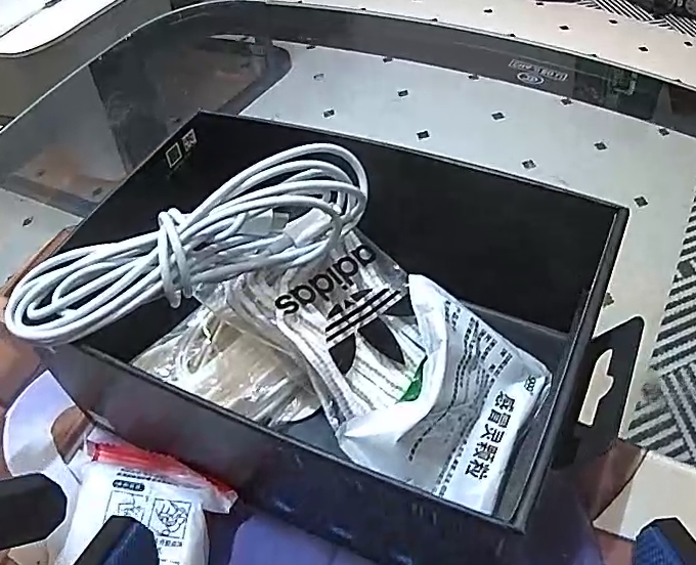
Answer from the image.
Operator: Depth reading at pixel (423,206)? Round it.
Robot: It's about 23 centimetres away.
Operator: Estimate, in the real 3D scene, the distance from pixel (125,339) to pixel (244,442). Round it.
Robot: Roughly 11 centimetres in a straight line.
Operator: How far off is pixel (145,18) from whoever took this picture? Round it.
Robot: That's 91 centimetres.
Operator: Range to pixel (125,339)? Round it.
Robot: It's roughly 25 centimetres from the lens.
